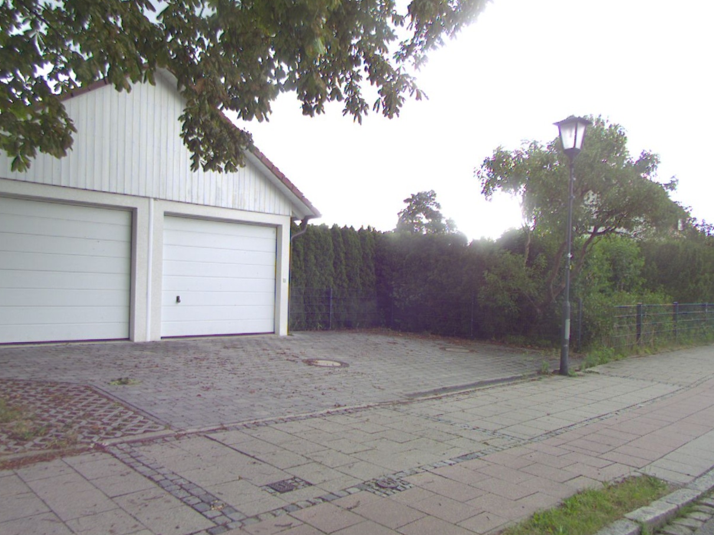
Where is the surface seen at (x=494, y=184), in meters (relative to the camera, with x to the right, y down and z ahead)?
(3.21, -1.88, 14.55)

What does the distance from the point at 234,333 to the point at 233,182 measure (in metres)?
2.90

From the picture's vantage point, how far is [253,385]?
7.11 meters

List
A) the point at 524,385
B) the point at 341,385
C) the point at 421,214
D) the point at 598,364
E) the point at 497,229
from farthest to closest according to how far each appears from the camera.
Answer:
the point at 421,214 → the point at 497,229 → the point at 598,364 → the point at 524,385 → the point at 341,385

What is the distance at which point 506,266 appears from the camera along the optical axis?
13.8 metres

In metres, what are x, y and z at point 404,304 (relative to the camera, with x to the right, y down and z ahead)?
(1.26, 1.00, 16.30)

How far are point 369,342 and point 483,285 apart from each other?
3.17 meters

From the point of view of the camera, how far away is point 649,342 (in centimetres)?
1408

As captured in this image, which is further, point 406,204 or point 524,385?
point 406,204

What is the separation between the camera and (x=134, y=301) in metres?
9.86

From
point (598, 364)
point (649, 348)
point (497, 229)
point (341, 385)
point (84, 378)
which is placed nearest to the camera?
point (84, 378)

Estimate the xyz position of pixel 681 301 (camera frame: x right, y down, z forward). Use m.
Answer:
(8.97, 0.96, 17.78)

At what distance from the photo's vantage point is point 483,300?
45.8 feet

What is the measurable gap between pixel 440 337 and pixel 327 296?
9.95 feet

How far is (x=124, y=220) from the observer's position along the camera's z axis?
9.88 metres

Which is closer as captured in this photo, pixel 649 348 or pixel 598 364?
pixel 598 364

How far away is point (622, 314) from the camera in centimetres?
1478

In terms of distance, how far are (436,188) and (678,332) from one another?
42144 mm

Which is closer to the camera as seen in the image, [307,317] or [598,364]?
[598,364]

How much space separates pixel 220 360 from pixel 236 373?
0.93m

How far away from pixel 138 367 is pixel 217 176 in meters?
4.66

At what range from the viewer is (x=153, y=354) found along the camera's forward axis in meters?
8.58

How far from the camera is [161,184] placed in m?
10.2
